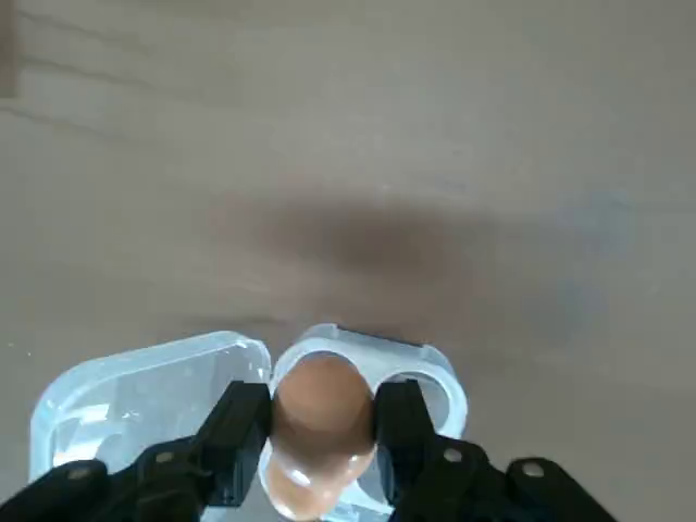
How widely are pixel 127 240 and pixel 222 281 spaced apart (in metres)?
0.063

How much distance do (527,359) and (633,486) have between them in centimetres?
10.5

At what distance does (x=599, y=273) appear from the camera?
22.9 cm

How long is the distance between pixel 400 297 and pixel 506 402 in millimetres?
90

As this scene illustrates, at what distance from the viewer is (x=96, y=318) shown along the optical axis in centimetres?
26.4

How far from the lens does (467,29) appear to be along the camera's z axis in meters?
0.211

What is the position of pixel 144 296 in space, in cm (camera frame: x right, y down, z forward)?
(-12.8, 1.9, 25.8)

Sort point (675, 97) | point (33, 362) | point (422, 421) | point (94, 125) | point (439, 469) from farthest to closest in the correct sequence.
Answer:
point (33, 362) > point (94, 125) > point (675, 97) > point (422, 421) > point (439, 469)

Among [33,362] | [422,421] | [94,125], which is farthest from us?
[33,362]

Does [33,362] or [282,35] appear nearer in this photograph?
[282,35]

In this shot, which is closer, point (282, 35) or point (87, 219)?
point (282, 35)

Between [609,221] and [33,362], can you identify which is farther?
[33,362]

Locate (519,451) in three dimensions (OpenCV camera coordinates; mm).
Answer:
(102, 113, 254)

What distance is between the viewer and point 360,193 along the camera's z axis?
0.233 m

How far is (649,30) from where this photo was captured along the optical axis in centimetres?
20.3

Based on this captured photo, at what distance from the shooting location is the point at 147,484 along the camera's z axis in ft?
0.286

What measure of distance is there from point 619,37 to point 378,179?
0.447 feet

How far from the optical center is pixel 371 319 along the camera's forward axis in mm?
247

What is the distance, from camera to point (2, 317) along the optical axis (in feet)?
0.889

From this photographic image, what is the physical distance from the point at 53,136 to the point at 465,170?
0.779ft

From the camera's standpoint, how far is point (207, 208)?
243mm

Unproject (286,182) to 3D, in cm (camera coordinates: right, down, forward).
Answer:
(-3.6, -4.7, 23.6)

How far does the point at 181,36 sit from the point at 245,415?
20.9 cm
